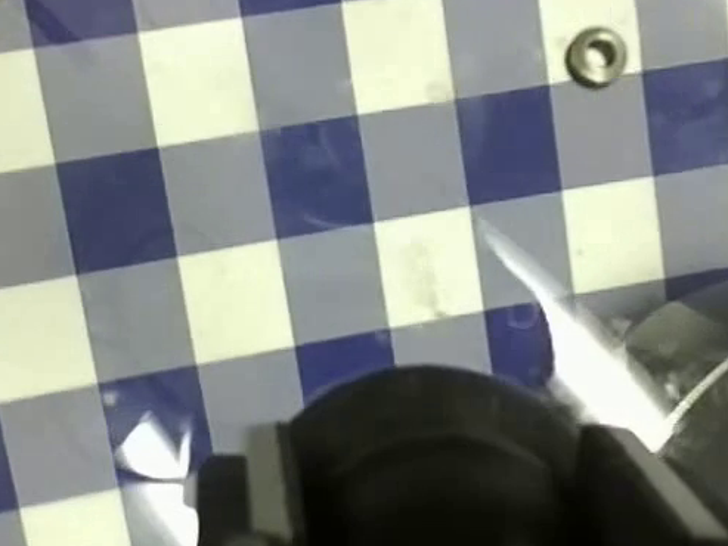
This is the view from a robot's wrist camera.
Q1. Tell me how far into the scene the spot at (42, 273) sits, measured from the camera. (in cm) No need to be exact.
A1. 42 cm

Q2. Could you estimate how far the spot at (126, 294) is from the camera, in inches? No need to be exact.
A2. 17 in

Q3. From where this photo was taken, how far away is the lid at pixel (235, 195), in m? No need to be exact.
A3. 0.43 m

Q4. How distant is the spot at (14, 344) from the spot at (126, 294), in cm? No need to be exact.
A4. 5 cm

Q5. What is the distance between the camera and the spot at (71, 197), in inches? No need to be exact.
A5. 16 in

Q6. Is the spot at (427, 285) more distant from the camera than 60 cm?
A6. no

